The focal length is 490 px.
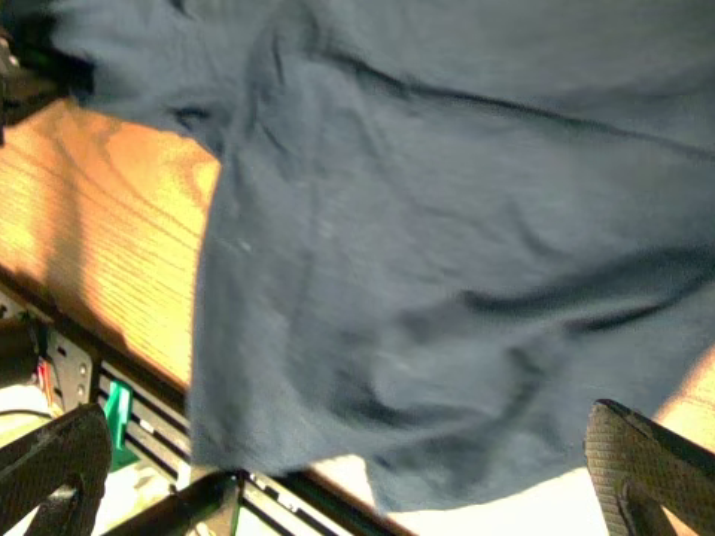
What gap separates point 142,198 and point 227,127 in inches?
4.69

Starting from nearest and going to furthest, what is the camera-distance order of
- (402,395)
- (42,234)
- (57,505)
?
1. (57,505)
2. (402,395)
3. (42,234)

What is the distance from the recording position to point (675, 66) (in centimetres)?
18.6

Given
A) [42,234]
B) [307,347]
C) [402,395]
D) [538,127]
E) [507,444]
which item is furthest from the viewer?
[42,234]

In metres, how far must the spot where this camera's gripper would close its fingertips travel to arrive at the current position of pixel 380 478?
0.20

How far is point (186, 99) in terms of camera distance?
32.7 cm

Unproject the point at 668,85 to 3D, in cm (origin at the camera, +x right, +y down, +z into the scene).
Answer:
(12.1, -7.1, 18.9)

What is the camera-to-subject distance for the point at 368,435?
27.4 centimetres

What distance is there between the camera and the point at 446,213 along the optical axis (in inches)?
9.64

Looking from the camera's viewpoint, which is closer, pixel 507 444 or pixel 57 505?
pixel 57 505

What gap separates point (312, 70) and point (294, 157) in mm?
49

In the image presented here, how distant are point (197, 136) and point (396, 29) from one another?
6.43 inches

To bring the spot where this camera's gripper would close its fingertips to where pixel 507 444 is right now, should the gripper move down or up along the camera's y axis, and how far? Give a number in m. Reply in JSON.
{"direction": "down", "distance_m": 0.052}

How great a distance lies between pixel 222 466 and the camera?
0.34m

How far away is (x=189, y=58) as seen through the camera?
0.32 metres

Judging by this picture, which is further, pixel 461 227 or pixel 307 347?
pixel 307 347

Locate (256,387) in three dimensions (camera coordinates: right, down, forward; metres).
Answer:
(-0.068, 0.080, 0.322)

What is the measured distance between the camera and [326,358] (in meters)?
0.29

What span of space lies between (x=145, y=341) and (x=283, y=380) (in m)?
0.15

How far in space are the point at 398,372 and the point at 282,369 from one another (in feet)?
0.28

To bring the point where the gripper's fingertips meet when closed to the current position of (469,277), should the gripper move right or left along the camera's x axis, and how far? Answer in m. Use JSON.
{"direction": "right", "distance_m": 0.059}

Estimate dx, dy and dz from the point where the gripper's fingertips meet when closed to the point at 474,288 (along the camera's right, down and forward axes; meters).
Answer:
(0.061, -0.024, 0.147)

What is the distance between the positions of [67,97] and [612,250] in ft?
1.36

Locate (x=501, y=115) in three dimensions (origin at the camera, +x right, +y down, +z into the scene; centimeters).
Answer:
(6.4, -6.8, 21.5)

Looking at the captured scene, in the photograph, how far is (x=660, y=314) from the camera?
0.669 feet

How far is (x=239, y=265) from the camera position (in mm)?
318

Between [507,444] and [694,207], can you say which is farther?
[507,444]
